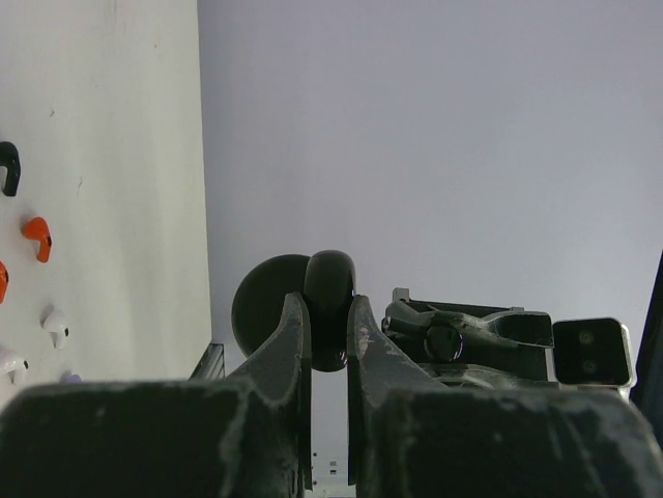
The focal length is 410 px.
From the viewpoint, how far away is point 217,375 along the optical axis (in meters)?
0.78

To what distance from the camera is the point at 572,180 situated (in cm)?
77.0

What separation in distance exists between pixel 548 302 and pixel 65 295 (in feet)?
2.72

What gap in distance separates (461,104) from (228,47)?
0.42 metres

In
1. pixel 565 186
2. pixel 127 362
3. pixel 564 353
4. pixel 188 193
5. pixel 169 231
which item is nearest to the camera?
pixel 564 353

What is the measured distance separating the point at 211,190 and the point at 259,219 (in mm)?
102

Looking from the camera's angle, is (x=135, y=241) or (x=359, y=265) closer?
(x=135, y=241)

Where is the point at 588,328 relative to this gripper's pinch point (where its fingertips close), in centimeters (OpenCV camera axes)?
(16.5, 3.3, 11.0)

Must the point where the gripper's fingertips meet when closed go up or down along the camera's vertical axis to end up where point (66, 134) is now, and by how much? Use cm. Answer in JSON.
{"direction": "up", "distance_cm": 10.5}

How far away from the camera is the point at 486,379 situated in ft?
0.61

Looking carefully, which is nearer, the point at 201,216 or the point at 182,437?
the point at 182,437

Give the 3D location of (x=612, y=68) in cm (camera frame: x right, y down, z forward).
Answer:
(50.0, -32.5, 72.6)

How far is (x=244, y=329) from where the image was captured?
0.16 m

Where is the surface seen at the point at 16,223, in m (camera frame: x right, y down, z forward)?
(-0.203, -0.015, 0.252)

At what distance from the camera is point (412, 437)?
35 millimetres

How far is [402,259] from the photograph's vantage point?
0.80 metres

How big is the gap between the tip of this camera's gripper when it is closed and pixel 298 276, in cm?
2.5

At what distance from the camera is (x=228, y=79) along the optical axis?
70.8 centimetres

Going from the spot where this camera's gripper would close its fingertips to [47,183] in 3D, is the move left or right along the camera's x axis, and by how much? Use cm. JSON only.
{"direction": "left", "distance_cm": 20.2}

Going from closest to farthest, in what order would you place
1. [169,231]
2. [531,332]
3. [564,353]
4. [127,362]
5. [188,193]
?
[531,332] → [564,353] → [127,362] → [169,231] → [188,193]

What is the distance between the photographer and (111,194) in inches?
14.64

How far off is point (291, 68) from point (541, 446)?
759 mm

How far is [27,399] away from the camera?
0.03 metres

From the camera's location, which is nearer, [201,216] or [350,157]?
[201,216]

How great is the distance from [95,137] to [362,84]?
0.49 metres

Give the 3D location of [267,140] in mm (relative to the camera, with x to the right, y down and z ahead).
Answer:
(-128, -195, 734)

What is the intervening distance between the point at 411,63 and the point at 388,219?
0.28m
